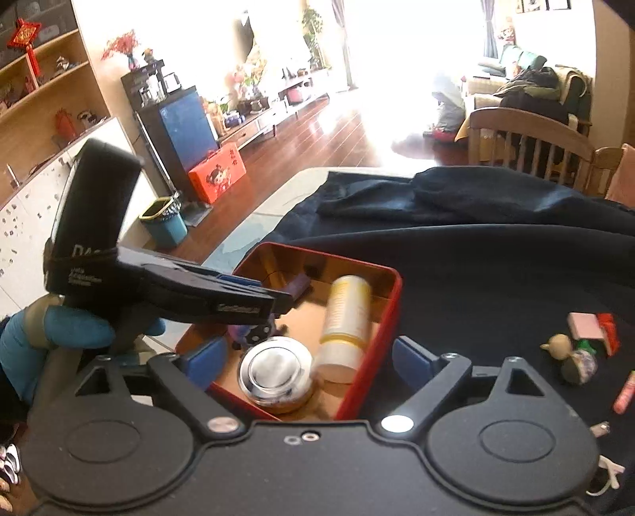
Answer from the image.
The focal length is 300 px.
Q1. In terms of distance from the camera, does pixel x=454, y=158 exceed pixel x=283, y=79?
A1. Nope.

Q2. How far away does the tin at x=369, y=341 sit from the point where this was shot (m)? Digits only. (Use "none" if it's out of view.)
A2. 0.26

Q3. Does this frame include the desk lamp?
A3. Nope.

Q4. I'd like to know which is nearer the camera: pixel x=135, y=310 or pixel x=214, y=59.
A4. pixel x=135, y=310

